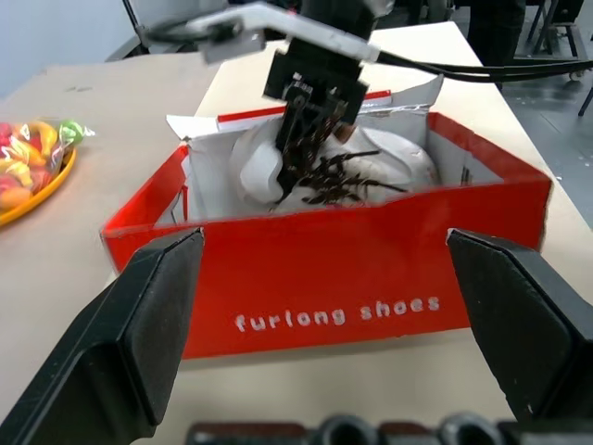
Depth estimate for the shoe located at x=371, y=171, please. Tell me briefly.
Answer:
It's about 229 mm away.
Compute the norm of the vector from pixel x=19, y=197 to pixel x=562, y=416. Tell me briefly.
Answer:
402 mm or so.
